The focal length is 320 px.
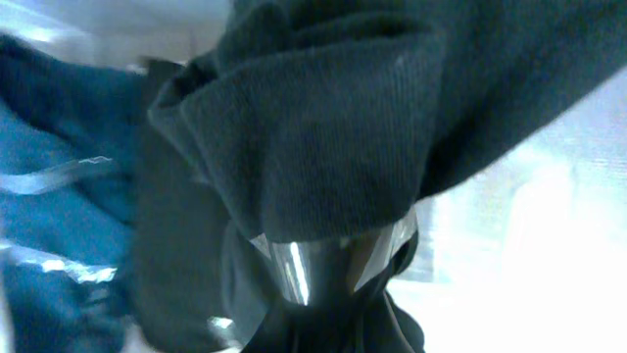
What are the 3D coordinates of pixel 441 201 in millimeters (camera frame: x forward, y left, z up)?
(201, -83, -17)

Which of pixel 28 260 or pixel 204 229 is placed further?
pixel 28 260

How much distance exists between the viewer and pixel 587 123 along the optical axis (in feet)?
0.570

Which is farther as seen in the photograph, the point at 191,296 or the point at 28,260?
the point at 28,260

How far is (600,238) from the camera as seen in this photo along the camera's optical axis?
0.598 feet

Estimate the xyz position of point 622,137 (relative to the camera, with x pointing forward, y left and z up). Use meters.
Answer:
(0.171, -0.169, 0.020)

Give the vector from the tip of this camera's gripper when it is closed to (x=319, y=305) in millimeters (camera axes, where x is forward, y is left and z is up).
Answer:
(-26, -2, 7)

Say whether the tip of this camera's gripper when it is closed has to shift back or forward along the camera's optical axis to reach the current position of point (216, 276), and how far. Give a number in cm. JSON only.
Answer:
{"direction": "forward", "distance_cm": 8.3}

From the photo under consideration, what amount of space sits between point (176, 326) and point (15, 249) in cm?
13.3

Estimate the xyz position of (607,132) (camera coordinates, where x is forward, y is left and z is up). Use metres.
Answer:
(0.172, -0.163, 0.023)

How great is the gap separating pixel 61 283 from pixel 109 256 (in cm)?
4.8

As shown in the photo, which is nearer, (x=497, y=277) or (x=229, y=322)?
(x=229, y=322)

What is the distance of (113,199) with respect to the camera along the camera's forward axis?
0.621ft

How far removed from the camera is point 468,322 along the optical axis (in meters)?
0.211

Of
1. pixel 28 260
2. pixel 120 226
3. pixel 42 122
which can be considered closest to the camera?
pixel 42 122

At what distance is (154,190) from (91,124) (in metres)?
0.052

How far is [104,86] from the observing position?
0.189 meters

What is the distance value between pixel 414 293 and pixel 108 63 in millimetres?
282

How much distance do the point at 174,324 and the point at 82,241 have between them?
77 mm

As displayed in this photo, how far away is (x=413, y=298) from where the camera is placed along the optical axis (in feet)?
0.715

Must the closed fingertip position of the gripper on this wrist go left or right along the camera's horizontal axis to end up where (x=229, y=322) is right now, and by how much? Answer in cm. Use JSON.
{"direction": "left", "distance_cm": 4.6}

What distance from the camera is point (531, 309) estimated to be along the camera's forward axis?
0.653 ft

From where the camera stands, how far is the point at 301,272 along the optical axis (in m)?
0.073

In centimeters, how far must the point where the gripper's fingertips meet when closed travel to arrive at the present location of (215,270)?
10.0

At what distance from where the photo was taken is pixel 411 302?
0.219 m

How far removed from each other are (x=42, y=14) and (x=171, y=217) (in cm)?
18.8

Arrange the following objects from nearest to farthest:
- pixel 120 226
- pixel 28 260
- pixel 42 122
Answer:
1. pixel 42 122
2. pixel 120 226
3. pixel 28 260
